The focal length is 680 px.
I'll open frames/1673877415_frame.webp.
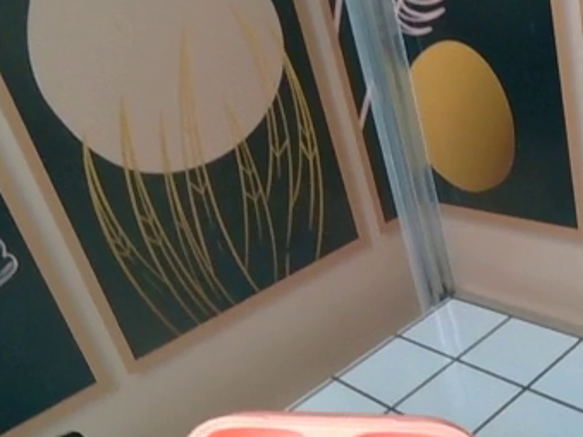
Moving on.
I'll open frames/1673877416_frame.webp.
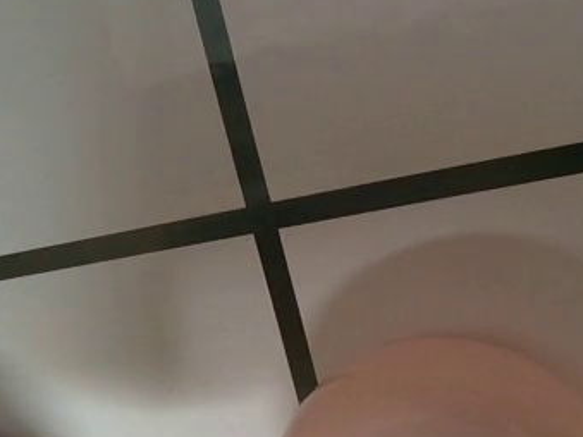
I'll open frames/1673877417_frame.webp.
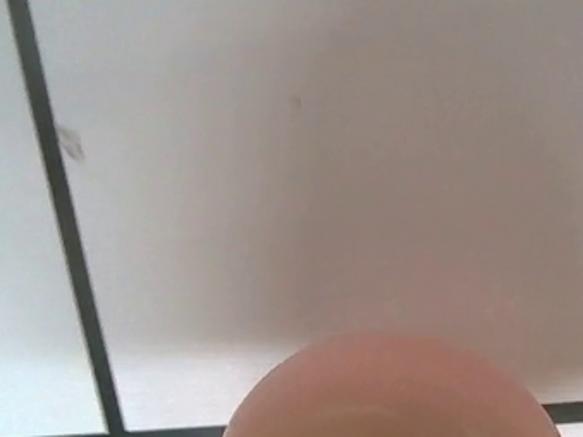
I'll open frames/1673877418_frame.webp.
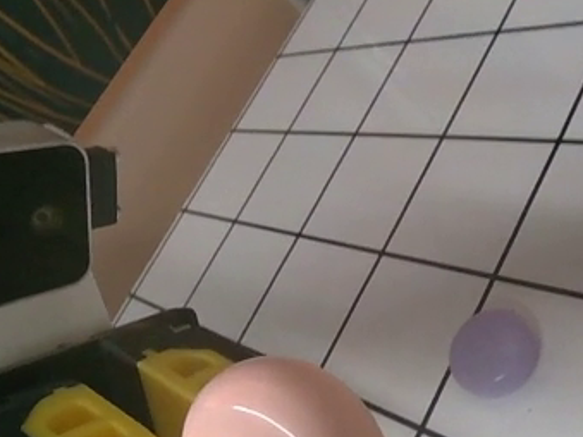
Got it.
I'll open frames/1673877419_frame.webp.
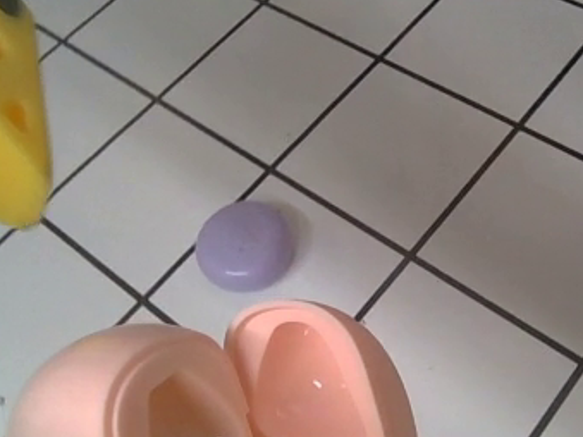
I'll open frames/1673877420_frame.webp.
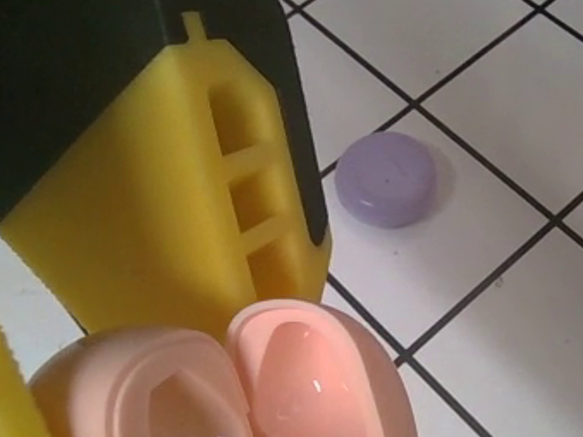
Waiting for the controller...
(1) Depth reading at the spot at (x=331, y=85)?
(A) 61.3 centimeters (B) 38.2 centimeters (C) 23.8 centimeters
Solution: (B)
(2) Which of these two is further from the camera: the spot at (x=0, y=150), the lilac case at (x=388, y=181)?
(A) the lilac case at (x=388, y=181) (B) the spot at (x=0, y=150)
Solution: (A)
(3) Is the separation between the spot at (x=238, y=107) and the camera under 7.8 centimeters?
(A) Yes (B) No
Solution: (B)
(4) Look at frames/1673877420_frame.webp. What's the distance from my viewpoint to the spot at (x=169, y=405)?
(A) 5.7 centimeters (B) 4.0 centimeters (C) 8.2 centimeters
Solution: (C)
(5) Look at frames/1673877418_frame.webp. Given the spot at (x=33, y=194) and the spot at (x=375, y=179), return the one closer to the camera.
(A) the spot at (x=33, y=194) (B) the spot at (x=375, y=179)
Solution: (A)
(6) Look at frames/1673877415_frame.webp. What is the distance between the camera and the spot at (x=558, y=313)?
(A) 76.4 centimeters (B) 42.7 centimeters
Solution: (A)
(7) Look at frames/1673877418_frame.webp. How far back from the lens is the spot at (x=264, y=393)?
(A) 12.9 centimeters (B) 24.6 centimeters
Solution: (A)
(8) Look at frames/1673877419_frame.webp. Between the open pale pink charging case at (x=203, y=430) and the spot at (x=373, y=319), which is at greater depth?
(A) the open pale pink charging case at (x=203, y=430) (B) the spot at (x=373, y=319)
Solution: (B)
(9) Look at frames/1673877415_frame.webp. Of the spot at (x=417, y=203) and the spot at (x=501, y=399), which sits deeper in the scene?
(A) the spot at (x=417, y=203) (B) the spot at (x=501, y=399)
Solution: (A)
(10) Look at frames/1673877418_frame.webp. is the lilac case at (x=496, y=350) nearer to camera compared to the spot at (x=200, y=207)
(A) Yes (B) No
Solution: (A)
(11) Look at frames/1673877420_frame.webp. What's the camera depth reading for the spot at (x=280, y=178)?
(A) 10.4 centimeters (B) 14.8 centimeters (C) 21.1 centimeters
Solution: (A)
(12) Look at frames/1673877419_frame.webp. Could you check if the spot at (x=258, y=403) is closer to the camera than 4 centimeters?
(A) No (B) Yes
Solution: (A)
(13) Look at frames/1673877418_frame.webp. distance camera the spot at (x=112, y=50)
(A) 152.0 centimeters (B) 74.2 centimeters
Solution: (B)
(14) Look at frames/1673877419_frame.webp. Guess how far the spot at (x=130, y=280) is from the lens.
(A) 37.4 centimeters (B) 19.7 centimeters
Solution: (A)
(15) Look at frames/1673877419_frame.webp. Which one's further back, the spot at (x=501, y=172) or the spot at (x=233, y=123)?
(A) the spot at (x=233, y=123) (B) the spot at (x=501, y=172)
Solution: (A)
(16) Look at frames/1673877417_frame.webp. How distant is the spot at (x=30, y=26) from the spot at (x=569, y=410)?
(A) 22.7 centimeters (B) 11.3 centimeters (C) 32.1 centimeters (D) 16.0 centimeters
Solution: (B)
